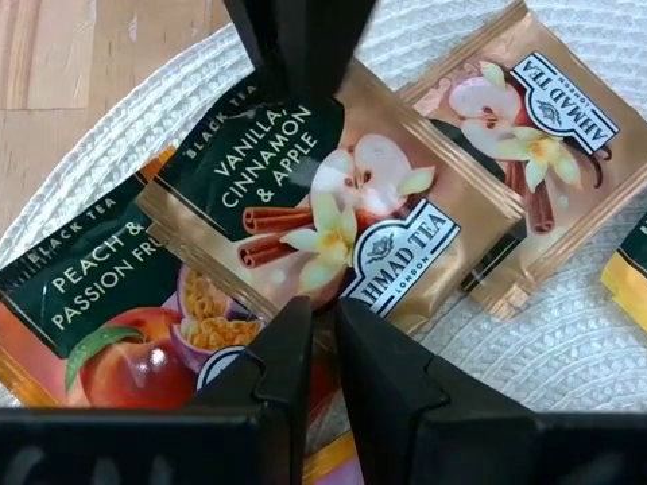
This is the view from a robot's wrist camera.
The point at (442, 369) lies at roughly 7.1 centimetres from the camera.
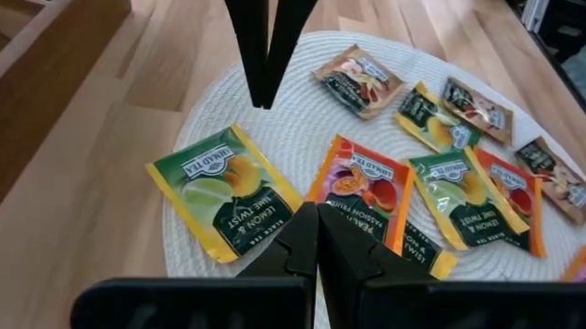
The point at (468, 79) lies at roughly 32.5 centimetres from the camera.
